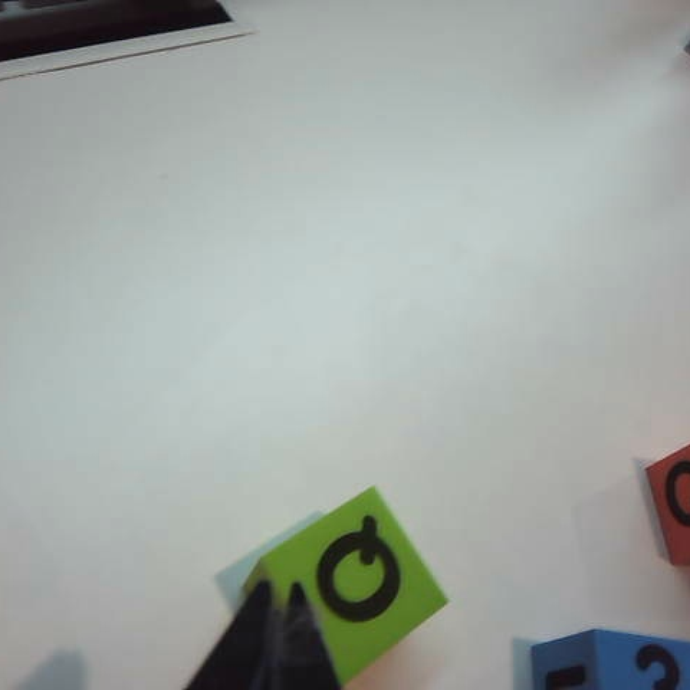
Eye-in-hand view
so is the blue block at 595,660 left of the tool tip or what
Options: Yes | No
No
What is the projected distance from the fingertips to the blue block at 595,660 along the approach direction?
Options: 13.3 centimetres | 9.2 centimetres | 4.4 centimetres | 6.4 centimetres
9.2 centimetres
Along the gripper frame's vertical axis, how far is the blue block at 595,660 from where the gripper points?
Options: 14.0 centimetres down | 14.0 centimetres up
14.0 centimetres down
